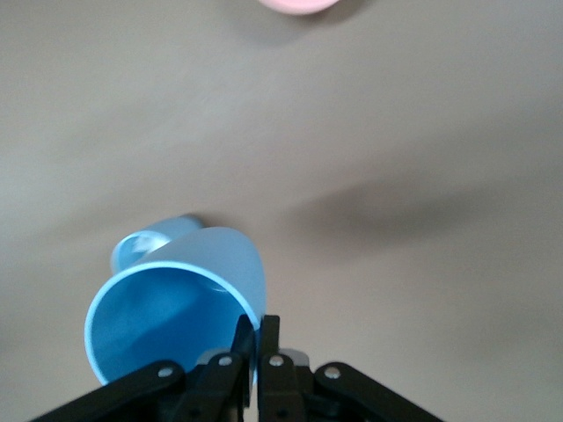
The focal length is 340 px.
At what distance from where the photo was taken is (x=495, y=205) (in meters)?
0.41

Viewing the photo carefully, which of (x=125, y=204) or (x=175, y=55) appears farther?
(x=125, y=204)

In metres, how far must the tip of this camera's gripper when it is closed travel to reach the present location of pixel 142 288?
0.09

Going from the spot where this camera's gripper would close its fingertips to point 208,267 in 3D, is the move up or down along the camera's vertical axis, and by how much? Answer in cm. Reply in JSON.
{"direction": "up", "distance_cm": 3.5}

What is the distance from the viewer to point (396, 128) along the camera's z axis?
39.8cm

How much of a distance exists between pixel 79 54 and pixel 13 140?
155 millimetres

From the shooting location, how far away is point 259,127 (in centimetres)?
41.5

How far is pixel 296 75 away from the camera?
0.39 meters

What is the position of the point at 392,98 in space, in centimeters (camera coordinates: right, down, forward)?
(12.5, -13.1, 38.9)

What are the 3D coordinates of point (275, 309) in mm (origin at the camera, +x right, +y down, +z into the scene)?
(-11, 137, 483)

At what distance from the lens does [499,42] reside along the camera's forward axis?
361 mm

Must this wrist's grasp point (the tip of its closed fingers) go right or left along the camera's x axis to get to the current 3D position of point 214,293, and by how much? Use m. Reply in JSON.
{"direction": "left", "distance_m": 0.042}

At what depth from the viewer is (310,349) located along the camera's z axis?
495 mm

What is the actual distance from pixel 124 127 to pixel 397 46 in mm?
343

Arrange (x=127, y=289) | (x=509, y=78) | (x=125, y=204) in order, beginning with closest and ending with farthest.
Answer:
(x=127, y=289), (x=509, y=78), (x=125, y=204)

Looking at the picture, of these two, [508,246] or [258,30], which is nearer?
[258,30]

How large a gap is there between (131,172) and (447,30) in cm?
41.4

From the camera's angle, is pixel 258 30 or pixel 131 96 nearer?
pixel 258 30

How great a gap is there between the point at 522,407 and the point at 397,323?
225 millimetres

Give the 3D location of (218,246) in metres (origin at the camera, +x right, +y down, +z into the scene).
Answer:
(-0.037, 0.019, 0.192)

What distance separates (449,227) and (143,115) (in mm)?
408

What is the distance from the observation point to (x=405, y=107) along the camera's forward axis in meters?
0.39

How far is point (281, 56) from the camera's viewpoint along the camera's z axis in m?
0.39

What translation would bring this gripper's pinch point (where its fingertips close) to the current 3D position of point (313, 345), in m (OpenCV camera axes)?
(0.054, 0.135, 0.330)

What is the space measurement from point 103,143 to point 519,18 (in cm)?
50.4

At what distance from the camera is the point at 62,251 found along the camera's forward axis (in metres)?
0.50

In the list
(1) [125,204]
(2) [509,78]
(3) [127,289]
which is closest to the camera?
(3) [127,289]
